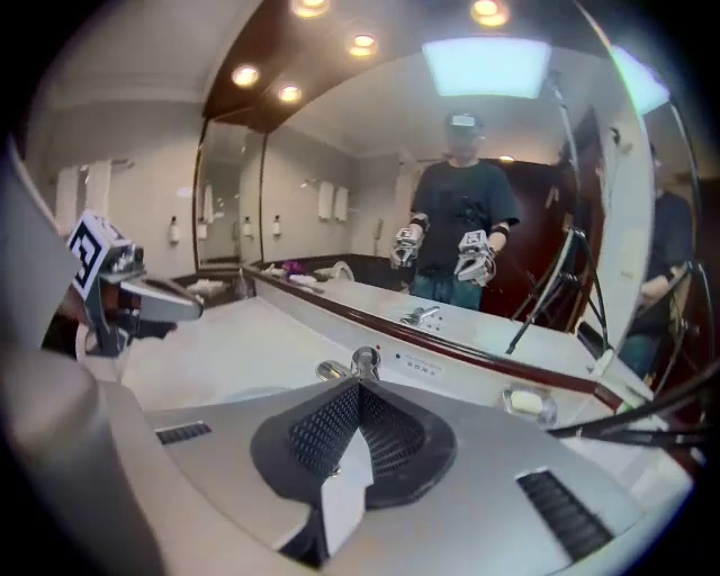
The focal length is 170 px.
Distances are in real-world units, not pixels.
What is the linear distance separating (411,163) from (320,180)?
101.6cm

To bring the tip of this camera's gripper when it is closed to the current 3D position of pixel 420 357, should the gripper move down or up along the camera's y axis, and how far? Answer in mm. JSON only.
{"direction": "down", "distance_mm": 85}

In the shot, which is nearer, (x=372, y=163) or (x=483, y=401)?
(x=483, y=401)

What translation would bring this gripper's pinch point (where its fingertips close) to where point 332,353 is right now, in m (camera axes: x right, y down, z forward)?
(-0.076, 0.119, 0.339)

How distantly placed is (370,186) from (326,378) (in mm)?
2028

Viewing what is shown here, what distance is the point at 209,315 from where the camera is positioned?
579mm

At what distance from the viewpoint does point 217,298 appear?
752 mm

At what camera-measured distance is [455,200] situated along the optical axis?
0.684m

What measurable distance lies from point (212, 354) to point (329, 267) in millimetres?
1575

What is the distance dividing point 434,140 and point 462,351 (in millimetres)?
2171

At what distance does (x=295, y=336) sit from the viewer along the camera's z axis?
50.9cm

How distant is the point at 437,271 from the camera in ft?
2.663

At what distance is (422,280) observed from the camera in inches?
34.17

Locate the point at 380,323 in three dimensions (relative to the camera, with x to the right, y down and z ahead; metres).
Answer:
(0.041, 0.072, 0.373)

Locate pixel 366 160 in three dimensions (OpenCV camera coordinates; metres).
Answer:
(0.044, -1.572, 1.731)

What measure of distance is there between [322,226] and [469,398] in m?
1.803

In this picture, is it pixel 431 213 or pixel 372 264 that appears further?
pixel 372 264

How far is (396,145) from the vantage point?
1547 millimetres

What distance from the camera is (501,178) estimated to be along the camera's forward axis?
0.552m

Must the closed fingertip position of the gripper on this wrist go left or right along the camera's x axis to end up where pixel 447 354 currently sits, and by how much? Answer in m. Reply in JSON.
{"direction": "right", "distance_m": 0.169}

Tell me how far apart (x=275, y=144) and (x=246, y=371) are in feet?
5.474

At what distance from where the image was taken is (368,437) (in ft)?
0.289

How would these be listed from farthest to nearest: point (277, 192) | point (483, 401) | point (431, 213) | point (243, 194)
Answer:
point (277, 192) > point (243, 194) > point (431, 213) > point (483, 401)

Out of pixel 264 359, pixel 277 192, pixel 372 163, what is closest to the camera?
pixel 264 359

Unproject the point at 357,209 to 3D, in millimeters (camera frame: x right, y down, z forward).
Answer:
(-65, -990, 1934)

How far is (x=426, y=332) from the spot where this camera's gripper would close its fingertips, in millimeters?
258

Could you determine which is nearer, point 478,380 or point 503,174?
point 478,380
